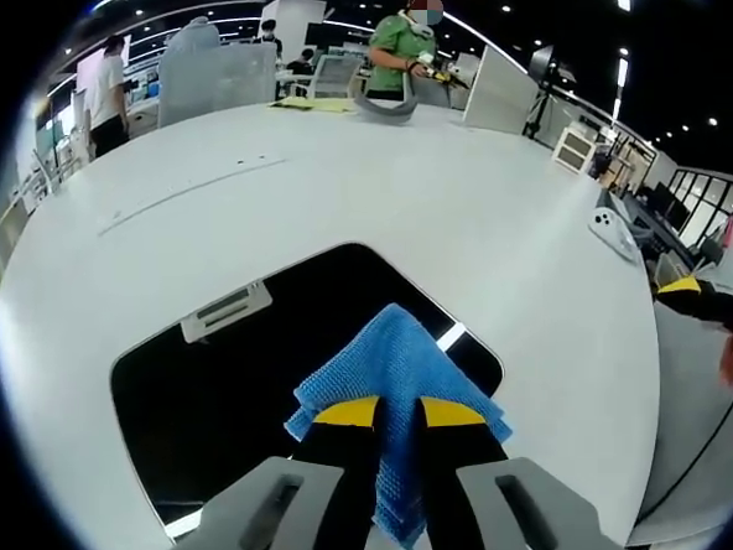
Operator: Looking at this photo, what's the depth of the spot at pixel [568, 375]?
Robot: about 152 mm
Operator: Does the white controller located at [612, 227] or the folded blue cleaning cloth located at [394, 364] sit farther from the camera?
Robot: the white controller
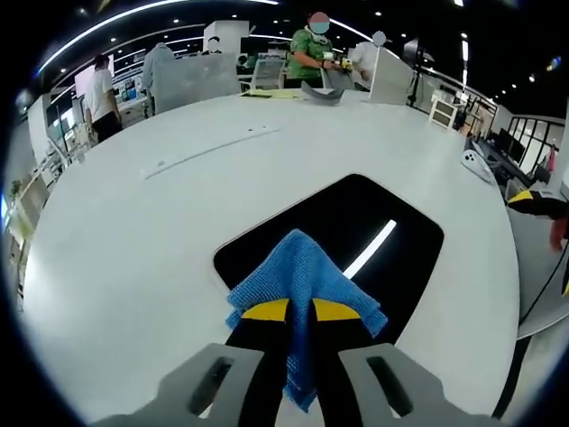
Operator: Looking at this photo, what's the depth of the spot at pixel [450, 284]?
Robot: about 133 mm
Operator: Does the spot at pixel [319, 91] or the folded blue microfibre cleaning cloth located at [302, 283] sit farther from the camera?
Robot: the spot at pixel [319, 91]
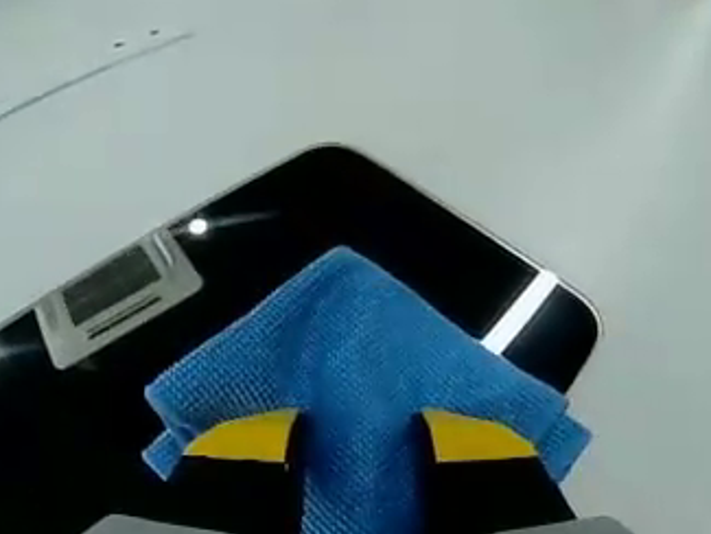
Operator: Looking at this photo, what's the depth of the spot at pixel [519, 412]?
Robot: about 125 mm
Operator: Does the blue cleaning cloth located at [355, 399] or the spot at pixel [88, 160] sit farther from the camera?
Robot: the spot at pixel [88, 160]
